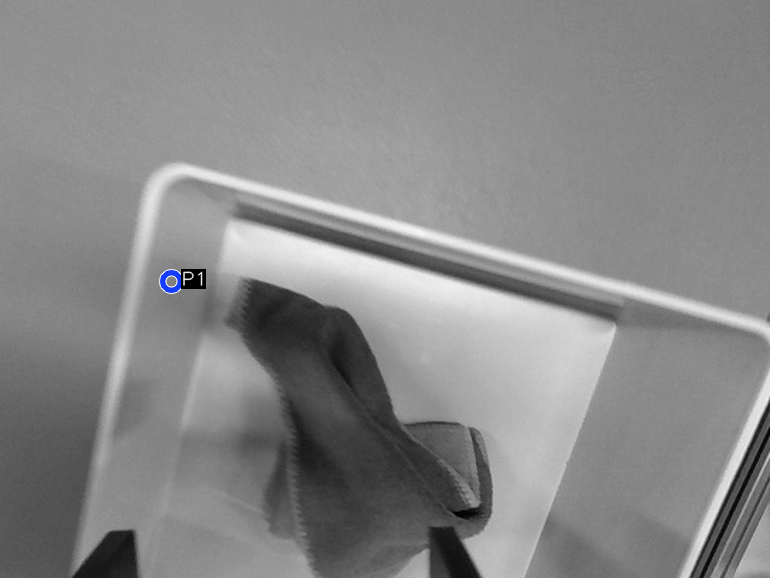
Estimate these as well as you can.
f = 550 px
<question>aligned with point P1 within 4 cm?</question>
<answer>no</answer>
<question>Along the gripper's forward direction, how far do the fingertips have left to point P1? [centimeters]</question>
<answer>8.4 cm</answer>
